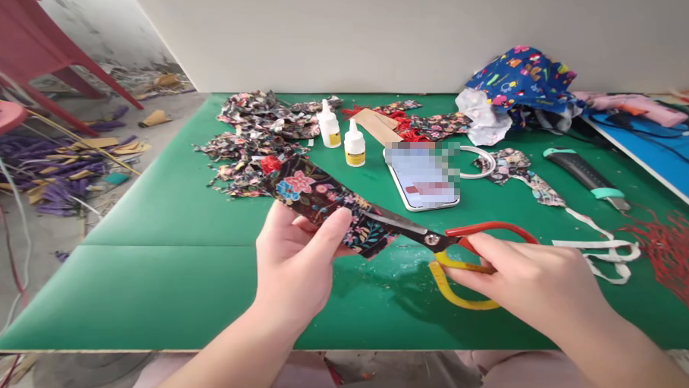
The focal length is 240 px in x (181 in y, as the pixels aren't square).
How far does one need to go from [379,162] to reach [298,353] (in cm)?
36.9

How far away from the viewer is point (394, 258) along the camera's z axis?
0.881ft

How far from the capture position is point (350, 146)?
13.07 inches

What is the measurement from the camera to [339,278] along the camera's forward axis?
26.0cm

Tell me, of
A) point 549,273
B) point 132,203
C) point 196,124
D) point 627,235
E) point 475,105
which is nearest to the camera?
point 549,273

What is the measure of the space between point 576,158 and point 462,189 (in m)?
0.203

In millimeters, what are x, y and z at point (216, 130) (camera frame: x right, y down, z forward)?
(-223, -148, 455)

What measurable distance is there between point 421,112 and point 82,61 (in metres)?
2.087

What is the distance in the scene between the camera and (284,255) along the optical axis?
0.158m

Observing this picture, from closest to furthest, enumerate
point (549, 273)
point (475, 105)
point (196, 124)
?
point (549, 273) → point (475, 105) → point (196, 124)

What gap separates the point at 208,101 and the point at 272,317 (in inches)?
21.92

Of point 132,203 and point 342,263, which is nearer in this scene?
point 342,263

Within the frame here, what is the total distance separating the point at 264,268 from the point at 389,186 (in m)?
0.233

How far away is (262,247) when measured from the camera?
6.42 inches

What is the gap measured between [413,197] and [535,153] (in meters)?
0.251

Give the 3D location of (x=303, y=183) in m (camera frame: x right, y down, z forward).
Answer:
(-0.027, -0.010, 0.166)

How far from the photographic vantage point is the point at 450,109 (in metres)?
0.467

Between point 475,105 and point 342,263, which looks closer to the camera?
point 342,263

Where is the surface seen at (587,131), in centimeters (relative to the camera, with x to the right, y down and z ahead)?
(46.2, -15.8, 40.3)

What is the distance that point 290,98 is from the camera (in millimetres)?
527

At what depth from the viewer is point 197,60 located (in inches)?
19.78

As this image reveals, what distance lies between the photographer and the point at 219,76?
0.515m

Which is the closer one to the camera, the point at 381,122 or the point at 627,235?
the point at 627,235
